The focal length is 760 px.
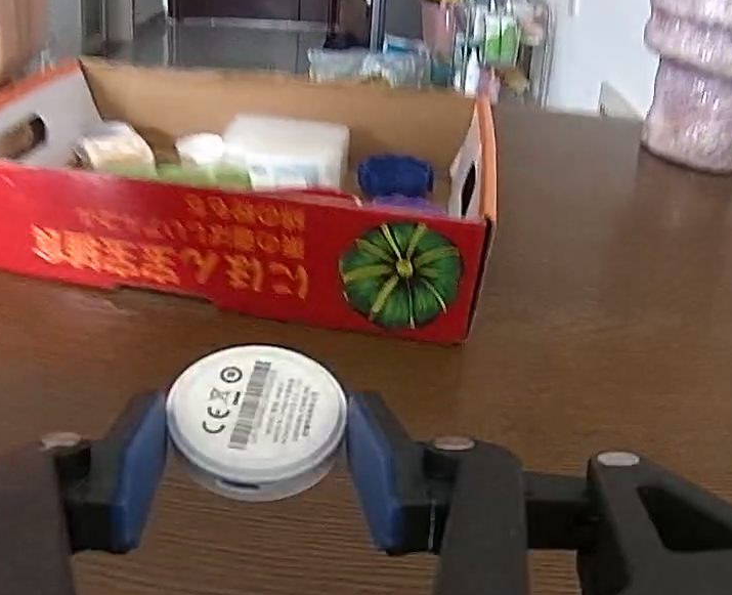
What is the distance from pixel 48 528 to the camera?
0.072 metres

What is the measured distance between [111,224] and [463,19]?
2.041m

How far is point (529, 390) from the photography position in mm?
358

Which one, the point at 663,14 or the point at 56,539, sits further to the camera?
the point at 663,14

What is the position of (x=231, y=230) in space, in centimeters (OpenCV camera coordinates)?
(-6.5, -3.2, 36.6)

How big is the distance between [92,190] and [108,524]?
30.5 cm

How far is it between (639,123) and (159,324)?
0.604 m

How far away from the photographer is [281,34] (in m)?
4.551

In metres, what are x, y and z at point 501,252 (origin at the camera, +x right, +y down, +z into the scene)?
(0.086, -0.028, 0.479)

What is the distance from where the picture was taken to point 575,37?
189.2 centimetres

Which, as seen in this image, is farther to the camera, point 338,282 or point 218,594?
point 338,282

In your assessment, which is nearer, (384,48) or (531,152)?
(531,152)

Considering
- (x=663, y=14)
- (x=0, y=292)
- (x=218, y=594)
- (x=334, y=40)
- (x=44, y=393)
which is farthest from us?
(x=334, y=40)

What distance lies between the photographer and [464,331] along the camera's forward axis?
376 millimetres

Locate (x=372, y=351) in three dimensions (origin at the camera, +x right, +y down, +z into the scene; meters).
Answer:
(0.003, 0.027, 0.374)

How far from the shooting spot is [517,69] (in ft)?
6.832

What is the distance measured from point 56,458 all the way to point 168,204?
28.6cm

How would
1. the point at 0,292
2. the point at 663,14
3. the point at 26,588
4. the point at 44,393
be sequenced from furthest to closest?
1. the point at 663,14
2. the point at 0,292
3. the point at 44,393
4. the point at 26,588

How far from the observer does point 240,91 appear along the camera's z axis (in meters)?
0.548

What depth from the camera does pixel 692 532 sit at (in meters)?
0.082

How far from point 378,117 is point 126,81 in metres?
0.199

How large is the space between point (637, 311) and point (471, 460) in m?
0.364

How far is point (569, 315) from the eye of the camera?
0.420 meters
